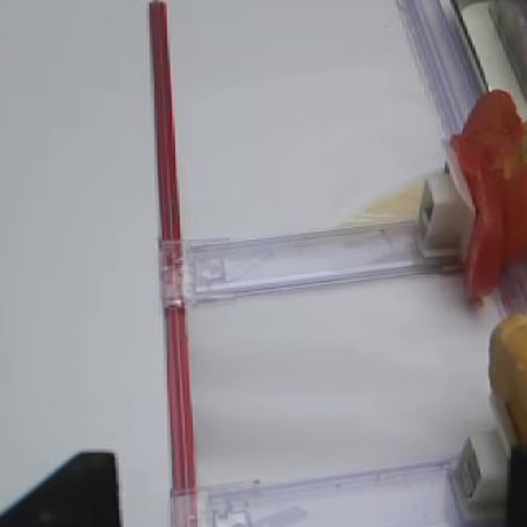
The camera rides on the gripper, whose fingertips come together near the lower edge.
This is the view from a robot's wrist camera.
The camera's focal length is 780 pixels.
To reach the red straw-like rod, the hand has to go left.
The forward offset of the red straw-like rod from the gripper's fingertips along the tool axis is 22.1 cm.
